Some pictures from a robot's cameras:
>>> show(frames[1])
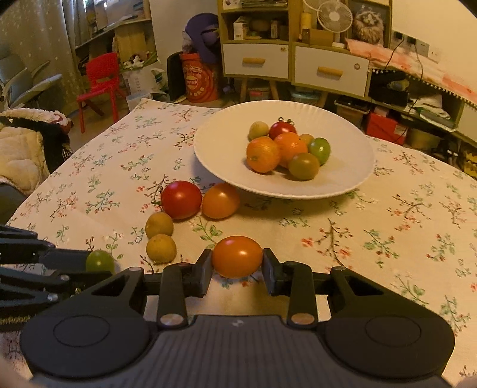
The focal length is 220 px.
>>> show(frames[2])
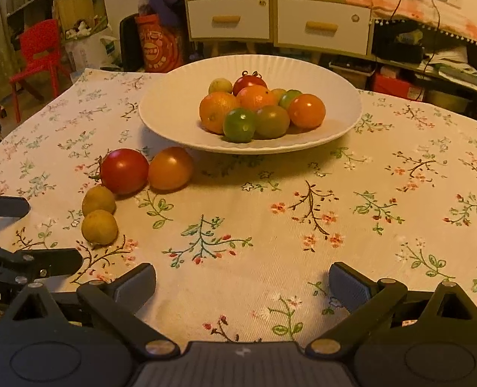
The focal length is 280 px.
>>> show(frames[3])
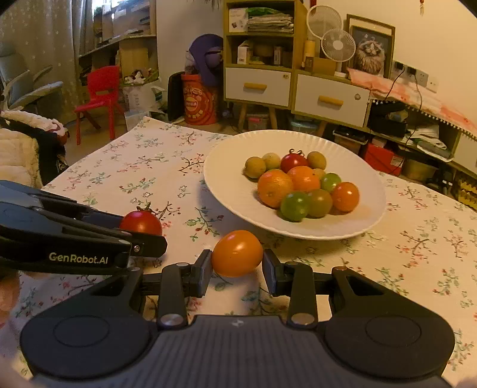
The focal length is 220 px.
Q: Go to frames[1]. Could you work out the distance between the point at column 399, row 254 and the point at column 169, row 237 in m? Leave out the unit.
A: 0.209
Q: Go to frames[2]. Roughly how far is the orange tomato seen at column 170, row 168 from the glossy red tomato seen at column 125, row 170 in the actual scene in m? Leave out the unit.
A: 0.036
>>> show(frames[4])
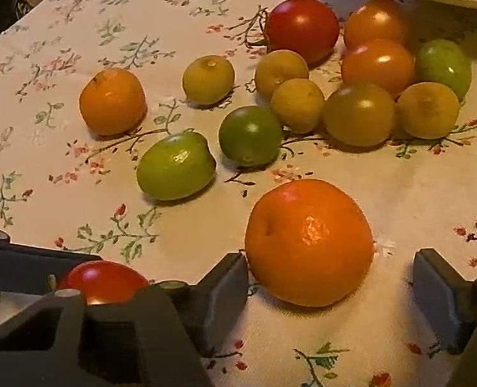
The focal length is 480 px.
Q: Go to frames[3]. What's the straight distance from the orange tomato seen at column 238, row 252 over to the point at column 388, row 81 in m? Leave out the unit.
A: 1.146
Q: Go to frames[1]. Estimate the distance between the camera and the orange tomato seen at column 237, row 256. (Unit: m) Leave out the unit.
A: 0.134
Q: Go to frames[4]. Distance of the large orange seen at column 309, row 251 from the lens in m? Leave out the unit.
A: 0.140
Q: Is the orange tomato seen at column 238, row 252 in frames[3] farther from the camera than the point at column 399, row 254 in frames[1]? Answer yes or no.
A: no
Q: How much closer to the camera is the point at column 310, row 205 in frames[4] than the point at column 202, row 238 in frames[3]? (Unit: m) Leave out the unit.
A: 0.067
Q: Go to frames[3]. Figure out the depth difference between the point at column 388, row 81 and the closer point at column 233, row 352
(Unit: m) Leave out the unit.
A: 0.719
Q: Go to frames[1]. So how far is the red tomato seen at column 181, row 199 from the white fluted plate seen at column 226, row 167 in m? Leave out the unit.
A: 0.056
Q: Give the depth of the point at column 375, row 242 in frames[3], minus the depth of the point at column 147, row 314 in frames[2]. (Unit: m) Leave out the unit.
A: 0.058
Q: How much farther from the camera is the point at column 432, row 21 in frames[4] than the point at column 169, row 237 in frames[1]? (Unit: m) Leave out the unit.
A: 0.067
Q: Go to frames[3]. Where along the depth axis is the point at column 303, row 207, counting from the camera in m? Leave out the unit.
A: 0.187
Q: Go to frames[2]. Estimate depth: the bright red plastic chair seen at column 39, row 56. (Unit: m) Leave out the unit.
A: 1.193
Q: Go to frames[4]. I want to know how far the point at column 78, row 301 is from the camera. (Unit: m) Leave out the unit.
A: 0.089
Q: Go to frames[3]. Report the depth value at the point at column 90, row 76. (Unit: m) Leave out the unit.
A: 1.170
